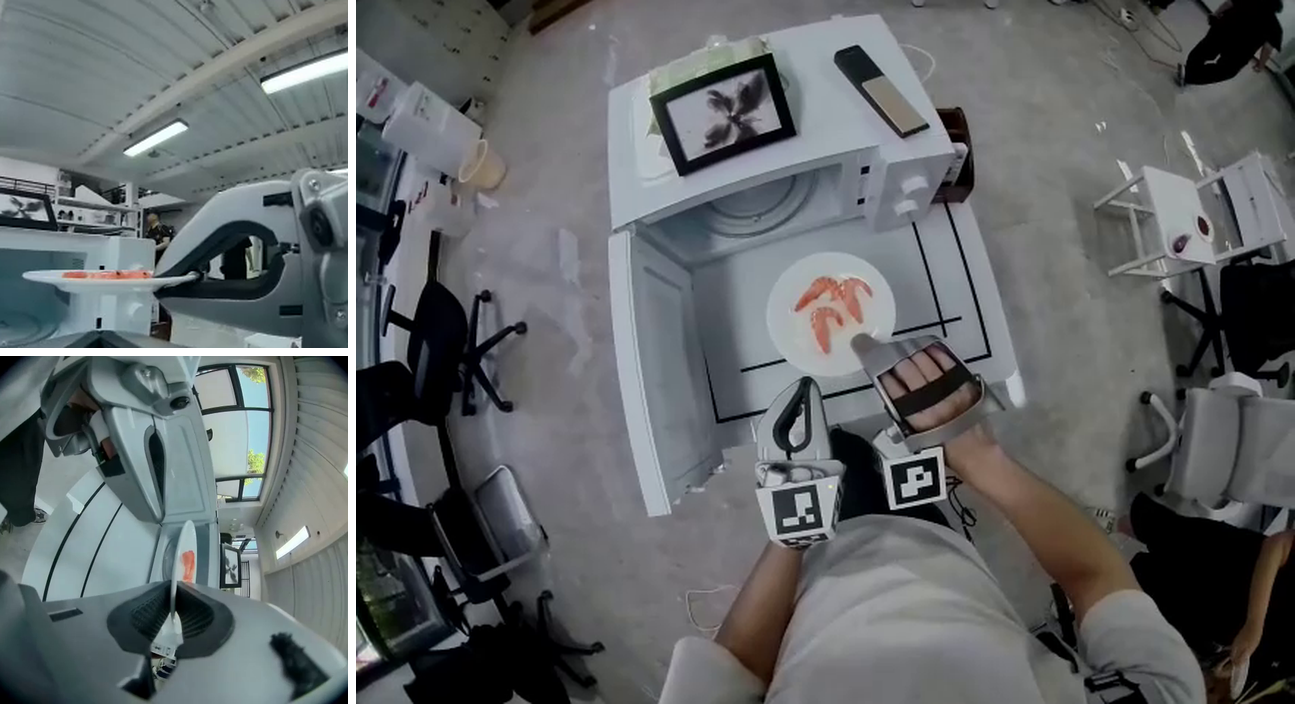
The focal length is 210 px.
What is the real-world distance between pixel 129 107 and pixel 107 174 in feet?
6.21

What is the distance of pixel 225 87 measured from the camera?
2.47 metres

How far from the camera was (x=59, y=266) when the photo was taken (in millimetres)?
414

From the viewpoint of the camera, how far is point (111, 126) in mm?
3080

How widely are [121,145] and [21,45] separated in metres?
2.10

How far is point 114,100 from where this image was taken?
2556 millimetres

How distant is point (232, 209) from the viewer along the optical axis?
0.13 m

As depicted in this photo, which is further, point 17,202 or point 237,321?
point 17,202

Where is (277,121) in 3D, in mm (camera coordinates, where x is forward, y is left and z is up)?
(3094, -1475, 776)

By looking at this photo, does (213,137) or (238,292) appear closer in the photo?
(238,292)

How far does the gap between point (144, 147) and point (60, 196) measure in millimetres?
1610

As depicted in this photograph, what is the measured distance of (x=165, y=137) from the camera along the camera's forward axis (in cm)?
281.3

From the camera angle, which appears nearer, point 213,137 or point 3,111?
point 3,111

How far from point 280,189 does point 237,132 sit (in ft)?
11.43

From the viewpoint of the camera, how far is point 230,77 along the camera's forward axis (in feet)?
7.64

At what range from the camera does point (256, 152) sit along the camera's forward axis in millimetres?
3929

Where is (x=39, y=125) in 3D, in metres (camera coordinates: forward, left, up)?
(2.687, 1.903, 0.831)

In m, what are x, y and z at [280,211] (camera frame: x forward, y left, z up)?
(0.122, -0.062, -0.019)

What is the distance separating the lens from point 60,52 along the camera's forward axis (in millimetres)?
1750

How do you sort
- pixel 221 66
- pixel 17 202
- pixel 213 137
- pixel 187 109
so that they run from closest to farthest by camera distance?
pixel 17 202 < pixel 221 66 < pixel 187 109 < pixel 213 137

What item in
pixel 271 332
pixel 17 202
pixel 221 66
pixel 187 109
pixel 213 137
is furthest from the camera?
pixel 213 137

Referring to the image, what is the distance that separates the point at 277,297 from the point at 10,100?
9.863ft

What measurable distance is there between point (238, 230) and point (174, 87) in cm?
247.7
